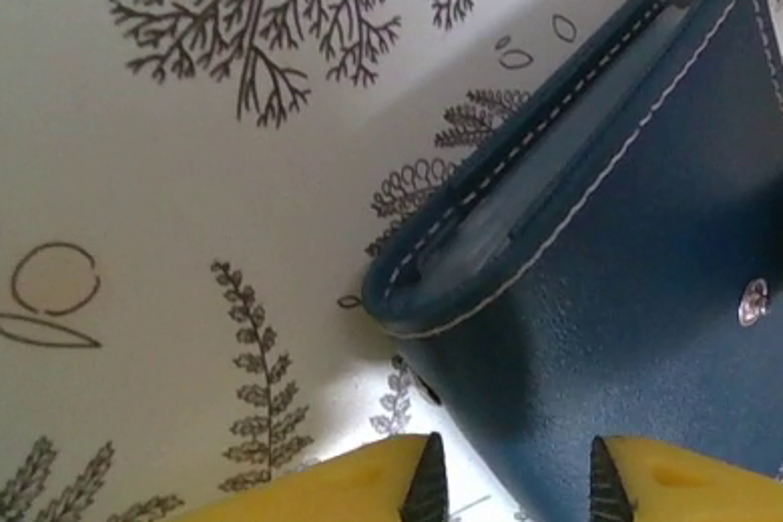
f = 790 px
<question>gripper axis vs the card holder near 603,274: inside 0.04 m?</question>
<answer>yep</answer>
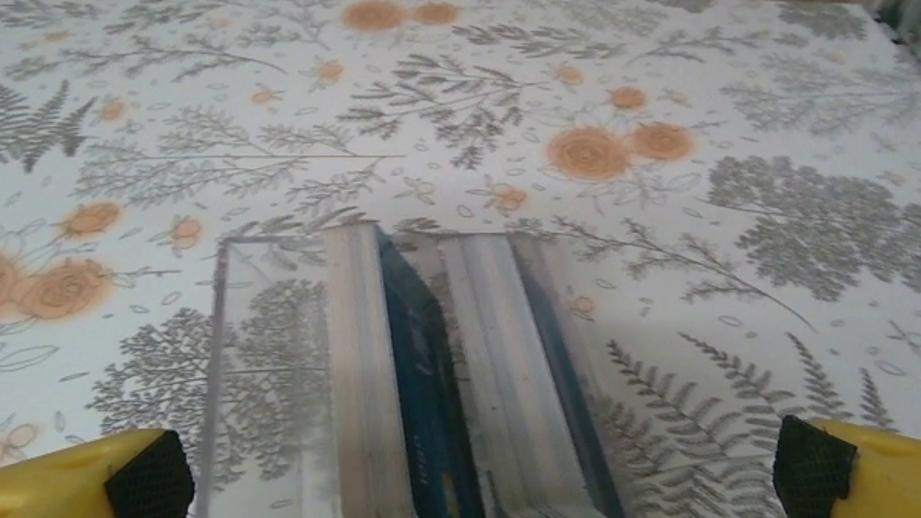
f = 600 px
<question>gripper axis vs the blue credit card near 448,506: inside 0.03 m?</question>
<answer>nope</answer>
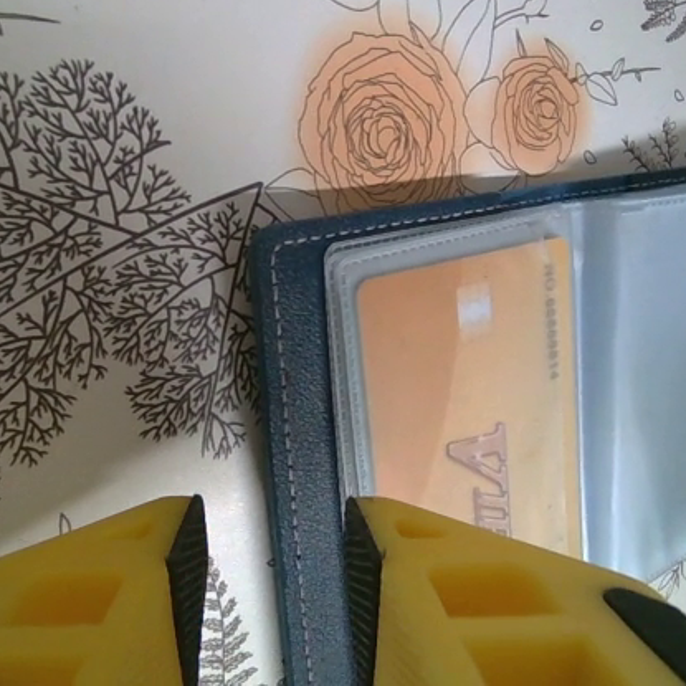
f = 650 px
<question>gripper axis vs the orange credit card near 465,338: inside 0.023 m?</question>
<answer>nope</answer>
